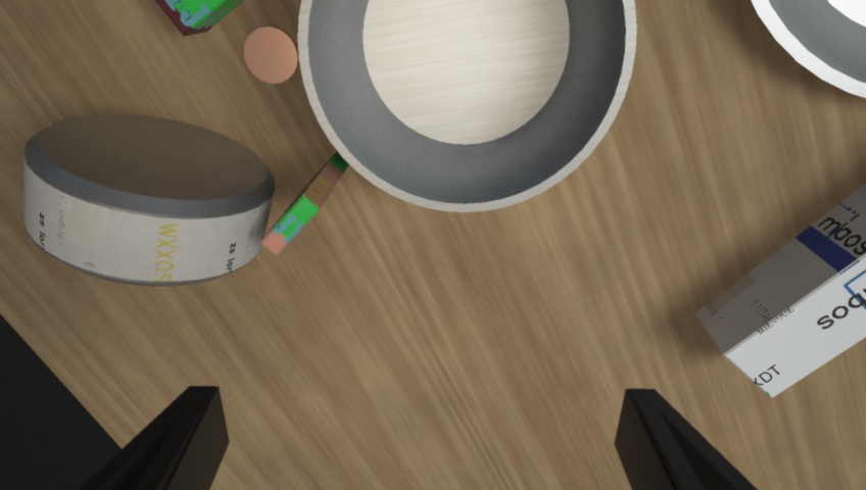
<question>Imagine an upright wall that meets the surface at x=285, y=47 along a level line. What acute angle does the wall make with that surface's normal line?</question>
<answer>About 0°</answer>
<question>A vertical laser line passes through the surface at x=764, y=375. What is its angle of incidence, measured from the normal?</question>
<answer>About 0°</answer>
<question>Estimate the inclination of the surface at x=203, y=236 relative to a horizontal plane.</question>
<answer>About 45°</answer>
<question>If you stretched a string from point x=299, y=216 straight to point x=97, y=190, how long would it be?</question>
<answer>About 0.063 m</answer>
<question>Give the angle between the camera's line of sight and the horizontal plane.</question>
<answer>About 65°</answer>
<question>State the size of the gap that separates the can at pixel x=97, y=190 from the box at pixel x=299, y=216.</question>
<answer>About 0.005 m</answer>
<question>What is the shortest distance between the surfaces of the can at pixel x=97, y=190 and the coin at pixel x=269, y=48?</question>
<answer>About 0.028 m</answer>
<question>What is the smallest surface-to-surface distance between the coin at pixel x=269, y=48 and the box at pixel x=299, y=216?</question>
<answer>About 0.036 m</answer>
